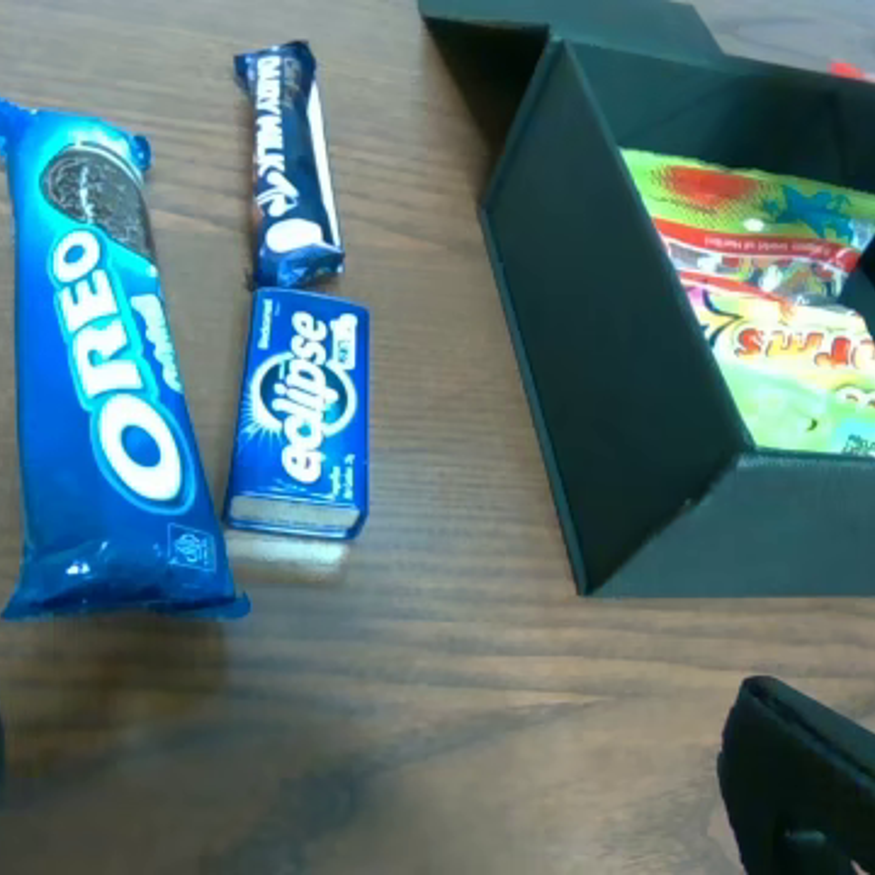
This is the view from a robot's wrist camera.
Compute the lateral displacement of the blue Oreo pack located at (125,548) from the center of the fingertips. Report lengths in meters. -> Left: 0.052 meters.
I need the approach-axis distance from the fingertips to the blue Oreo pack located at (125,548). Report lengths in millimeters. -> 80 millimeters.
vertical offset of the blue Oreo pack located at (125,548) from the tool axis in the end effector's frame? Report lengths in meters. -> Down: 0.029 meters.
